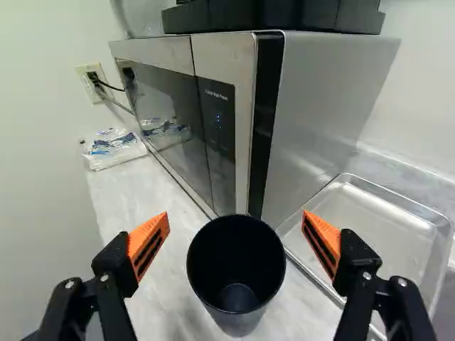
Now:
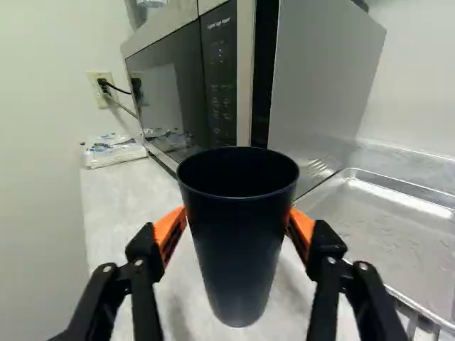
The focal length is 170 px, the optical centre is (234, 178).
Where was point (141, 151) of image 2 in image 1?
[142, 150]
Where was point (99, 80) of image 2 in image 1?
[89, 75]
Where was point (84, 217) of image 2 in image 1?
[100, 229]
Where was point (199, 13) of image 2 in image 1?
[196, 74]
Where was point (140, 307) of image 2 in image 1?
on the gripper
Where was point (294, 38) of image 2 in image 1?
[293, 109]
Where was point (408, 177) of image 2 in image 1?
[398, 187]
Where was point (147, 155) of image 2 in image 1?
[148, 154]
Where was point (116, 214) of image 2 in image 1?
[128, 226]
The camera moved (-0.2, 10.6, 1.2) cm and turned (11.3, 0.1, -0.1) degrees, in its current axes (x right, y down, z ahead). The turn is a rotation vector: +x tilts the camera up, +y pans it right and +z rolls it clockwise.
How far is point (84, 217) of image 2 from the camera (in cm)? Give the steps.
In image 1: (100, 229)
Lens distortion: small
Corrected for the turn = (100, 229) rotated by (-11.3, -0.1, 0.1) degrees = (88, 268)
Shift in y = 268 − 217 = 51 px
Pixels from centre = 268 − 178 = 90 px
Depth = (focal length × move down − pixels from centre × move ahead) ÷ shift = (170 × 10.6 − 90 × 1.2) ÷ 51 = (1802 − 108) ÷ 51 = 1694 ÷ 51 = 33.2 cm
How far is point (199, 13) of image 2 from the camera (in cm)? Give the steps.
In image 1: (196, 74)
Lens distortion: small
Corrected for the turn = (196, 74) rotated by (-11.3, -0.1, 0.1) degrees = (199, 116)
Shift in y = 116 − 13 = 103 px
Pixels from centre = 116 − 178 = -62 px
Depth = (focal length × move down − pixels from centre × move ahead) ÷ shift = (170 × 10.6 − (-62) × 1.2) ÷ 103 = (1802 − (-74.4)) ÷ 103 = 1876.4 ÷ 103 = 18.2 cm
